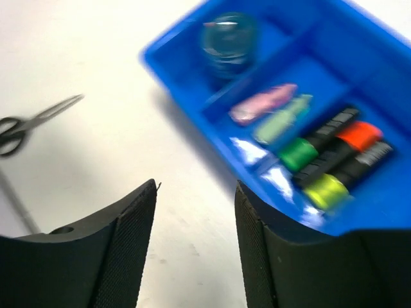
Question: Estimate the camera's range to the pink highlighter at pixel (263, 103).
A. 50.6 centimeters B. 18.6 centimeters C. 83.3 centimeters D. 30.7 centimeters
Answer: D

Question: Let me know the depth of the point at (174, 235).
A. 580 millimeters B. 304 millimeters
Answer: B

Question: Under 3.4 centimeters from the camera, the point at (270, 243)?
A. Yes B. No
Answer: B

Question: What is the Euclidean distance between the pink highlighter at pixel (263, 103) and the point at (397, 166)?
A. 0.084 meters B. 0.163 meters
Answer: B

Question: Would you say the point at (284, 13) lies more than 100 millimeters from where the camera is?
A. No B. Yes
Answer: B

